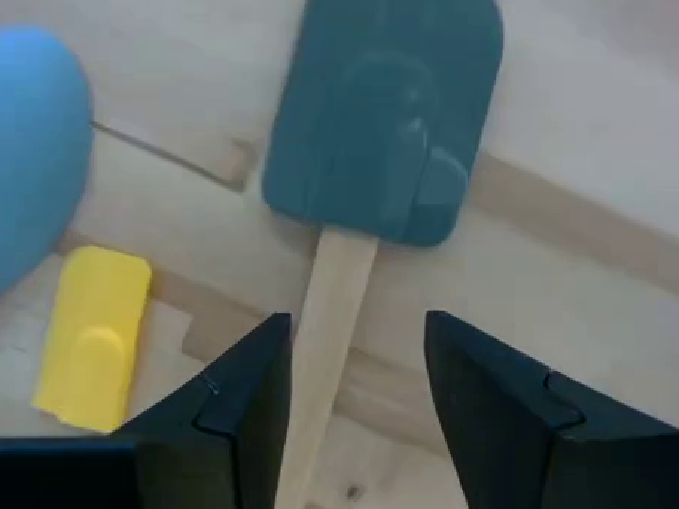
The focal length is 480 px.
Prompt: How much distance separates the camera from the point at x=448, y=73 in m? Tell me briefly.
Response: Somewhere near 0.143 m.

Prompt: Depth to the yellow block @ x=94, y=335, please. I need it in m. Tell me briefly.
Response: It's about 0.153 m away.

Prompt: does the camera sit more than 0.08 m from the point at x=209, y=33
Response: Yep.

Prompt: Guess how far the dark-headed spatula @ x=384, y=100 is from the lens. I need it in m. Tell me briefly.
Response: The depth is 0.144 m.

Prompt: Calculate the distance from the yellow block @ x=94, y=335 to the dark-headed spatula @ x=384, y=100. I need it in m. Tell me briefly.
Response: About 0.117 m, straight-line.

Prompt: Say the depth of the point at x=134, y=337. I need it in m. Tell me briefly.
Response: It's 0.154 m away.

